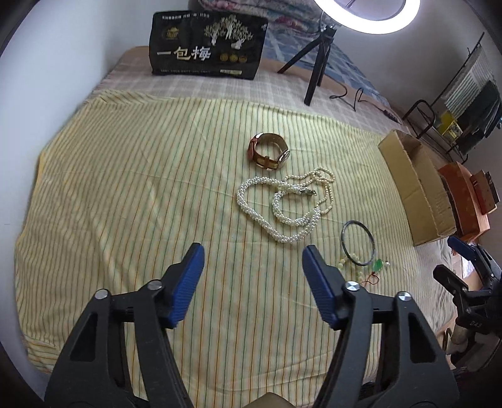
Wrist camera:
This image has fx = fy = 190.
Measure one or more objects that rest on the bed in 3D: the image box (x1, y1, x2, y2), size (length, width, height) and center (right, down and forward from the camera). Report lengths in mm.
1. brown wristwatch: [247, 133, 290, 170], [61, 55, 20], [24, -77, 262] mm

